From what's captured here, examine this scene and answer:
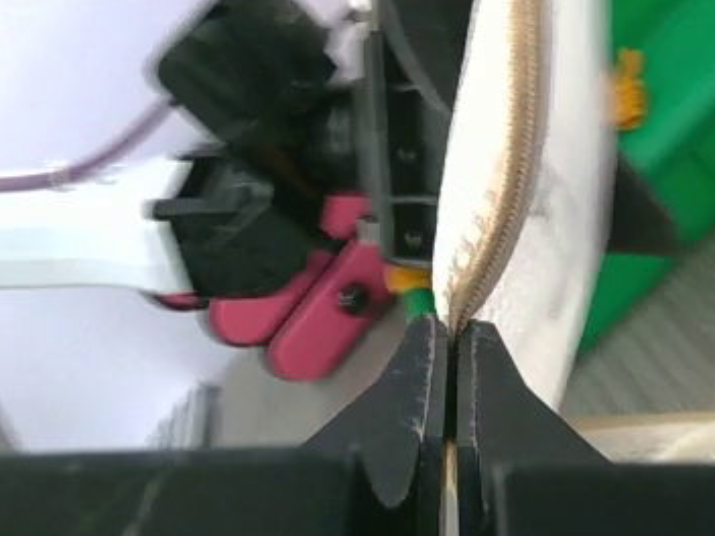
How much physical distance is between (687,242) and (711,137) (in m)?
0.061

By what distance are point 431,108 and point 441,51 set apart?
2.0 cm

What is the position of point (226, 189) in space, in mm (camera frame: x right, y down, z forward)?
(-62, -38, 395)

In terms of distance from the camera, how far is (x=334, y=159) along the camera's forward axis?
13.97 inches

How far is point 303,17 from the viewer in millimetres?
345

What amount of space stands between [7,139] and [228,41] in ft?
1.970

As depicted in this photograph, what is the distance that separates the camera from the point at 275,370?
69.0cm

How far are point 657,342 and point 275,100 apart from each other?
0.728 ft

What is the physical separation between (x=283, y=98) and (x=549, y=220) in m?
0.221

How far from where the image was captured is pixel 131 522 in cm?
3.5

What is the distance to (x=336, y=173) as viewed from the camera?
36.1 centimetres

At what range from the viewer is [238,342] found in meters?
0.679

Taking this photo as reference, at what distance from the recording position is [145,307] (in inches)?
37.48

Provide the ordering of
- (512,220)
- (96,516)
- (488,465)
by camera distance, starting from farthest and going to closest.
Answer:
(512,220)
(488,465)
(96,516)

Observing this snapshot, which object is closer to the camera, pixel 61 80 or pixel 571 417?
pixel 571 417

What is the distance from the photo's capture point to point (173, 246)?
15.98 inches

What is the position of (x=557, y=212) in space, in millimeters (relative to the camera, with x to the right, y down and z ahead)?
(38, -11, 147)

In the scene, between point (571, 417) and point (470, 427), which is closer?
point (470, 427)

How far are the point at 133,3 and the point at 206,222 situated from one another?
49.4 centimetres

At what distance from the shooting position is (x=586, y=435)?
39.7 centimetres

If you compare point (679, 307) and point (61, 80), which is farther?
point (61, 80)

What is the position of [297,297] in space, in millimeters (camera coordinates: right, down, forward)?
(-48, 24, 674)

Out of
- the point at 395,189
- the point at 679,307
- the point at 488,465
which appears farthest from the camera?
the point at 679,307
